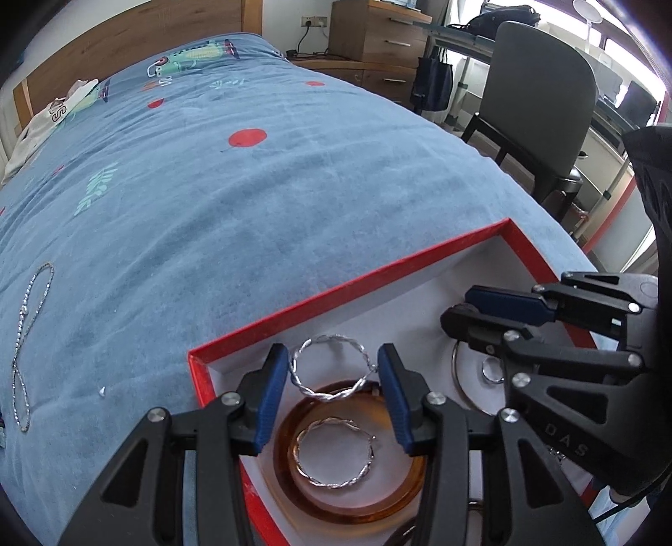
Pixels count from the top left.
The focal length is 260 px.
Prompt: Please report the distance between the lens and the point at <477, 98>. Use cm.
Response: 109.6

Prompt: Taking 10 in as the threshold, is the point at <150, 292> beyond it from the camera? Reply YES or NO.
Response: NO

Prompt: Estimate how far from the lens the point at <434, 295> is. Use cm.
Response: 14.6

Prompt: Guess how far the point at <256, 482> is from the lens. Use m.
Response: 0.079

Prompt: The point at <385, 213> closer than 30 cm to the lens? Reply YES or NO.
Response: YES

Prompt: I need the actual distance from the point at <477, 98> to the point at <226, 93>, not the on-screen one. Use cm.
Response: 152.4

